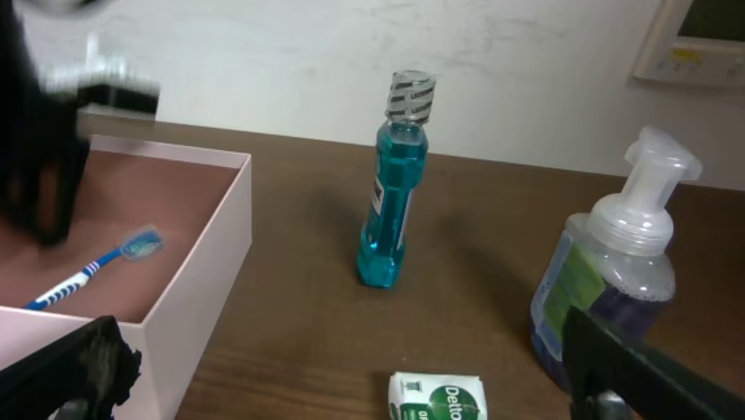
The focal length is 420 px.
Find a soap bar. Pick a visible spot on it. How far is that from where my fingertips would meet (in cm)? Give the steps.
Where the fingertips would meet: pixel (324, 339), depth ≈ 9.5 cm
Soap bar: pixel (426, 395), depth ≈ 24.1 cm
Ahead = object depth − fingertip depth = 24.1 − 9.5 = 14.6 cm
Right of the fingertips ≈ 5.8 cm
Down from the fingertips ≈ 8.7 cm
Distance = √(ahead² + right² + down²) = √(14.6² + 5.8² + 8.7²) = 18.0 cm
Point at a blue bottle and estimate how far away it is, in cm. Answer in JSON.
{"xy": [400, 137], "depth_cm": 30.0}
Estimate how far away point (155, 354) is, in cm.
20.7
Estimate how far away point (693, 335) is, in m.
0.34
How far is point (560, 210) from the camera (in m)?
0.51
